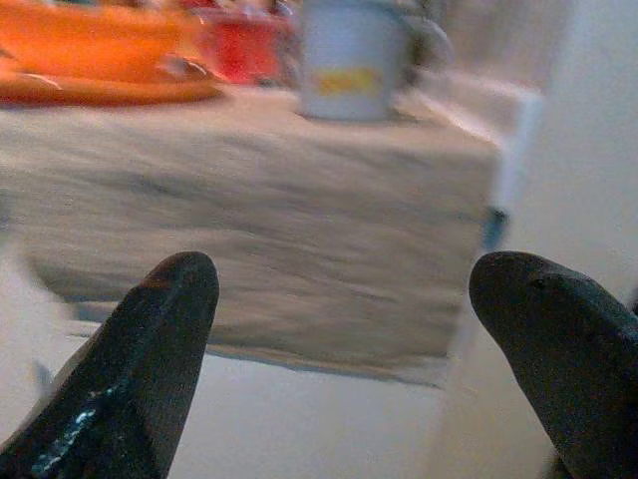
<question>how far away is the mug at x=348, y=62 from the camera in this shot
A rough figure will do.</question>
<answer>Close to 11 in.</answer>
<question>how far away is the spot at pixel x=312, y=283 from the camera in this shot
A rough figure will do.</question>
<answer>Close to 12 in.</answer>
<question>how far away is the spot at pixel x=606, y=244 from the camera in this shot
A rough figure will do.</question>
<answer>Close to 10 in.</answer>
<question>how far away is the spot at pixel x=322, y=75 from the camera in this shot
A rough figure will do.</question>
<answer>Close to 12 in.</answer>
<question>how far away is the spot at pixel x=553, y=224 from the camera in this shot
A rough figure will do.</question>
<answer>Close to 10 in.</answer>
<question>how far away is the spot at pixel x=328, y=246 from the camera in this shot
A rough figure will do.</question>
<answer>Close to 11 in.</answer>
